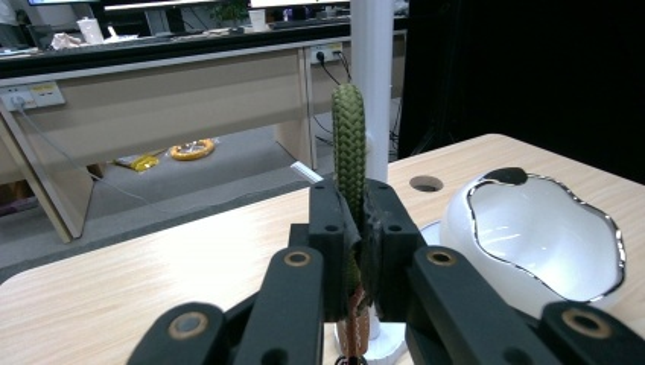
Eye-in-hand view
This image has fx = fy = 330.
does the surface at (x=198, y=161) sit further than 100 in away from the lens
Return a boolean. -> false
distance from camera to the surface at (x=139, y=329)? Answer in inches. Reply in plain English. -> The camera sees the surface at (x=139, y=329) at a depth of 12 in.
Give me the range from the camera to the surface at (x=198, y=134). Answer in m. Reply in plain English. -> Relative to the camera, the surface at (x=198, y=134) sits at a depth of 1.52 m.
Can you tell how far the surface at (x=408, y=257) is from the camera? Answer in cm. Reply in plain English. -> The z-distance from the camera to the surface at (x=408, y=257) is 8 cm.
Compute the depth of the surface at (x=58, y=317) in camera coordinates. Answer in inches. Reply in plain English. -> The z-distance from the camera to the surface at (x=58, y=317) is 13 in.
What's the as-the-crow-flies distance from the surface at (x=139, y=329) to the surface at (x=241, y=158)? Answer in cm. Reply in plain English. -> The distance from the surface at (x=139, y=329) to the surface at (x=241, y=158) is 184 cm.
